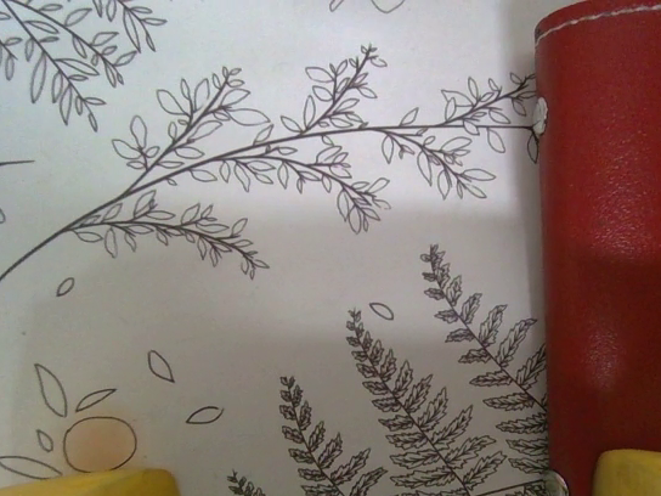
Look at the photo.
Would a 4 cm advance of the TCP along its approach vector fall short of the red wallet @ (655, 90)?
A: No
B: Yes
A
